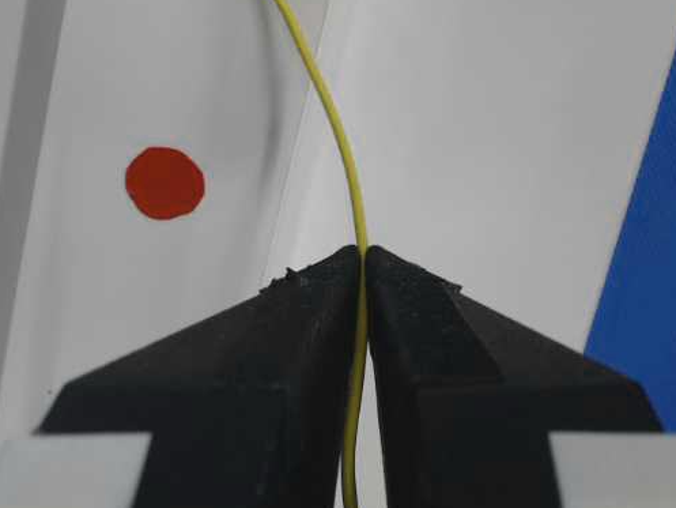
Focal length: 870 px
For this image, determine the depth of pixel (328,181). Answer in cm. around 22.2 cm
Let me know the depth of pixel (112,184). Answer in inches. around 7.5 in
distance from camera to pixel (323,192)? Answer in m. around 0.222 m
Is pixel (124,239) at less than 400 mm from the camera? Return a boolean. true
